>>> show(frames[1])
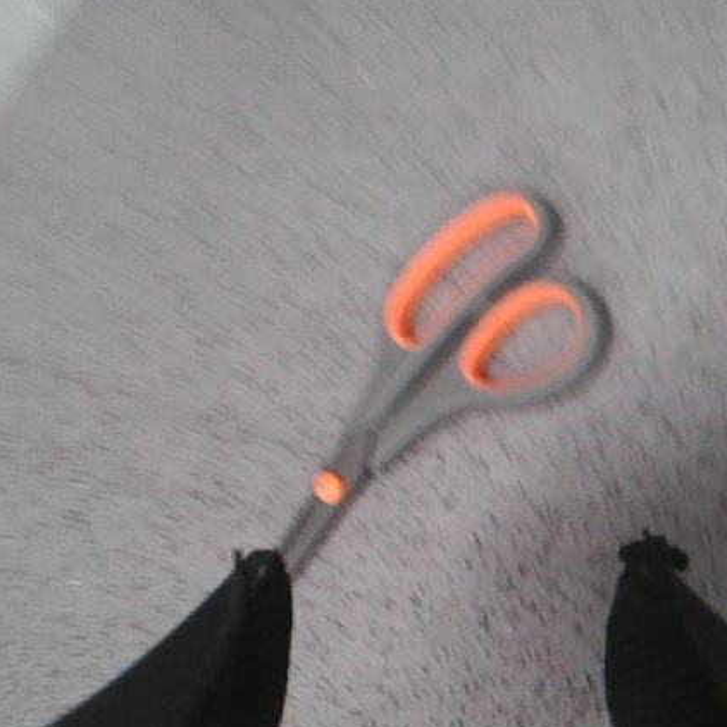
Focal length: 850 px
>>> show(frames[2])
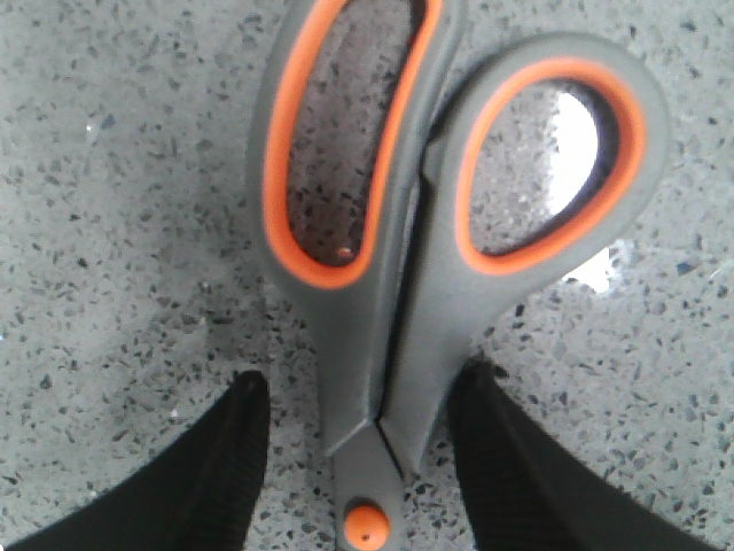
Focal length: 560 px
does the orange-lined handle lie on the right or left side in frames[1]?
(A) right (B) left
A
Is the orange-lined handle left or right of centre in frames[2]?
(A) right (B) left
A
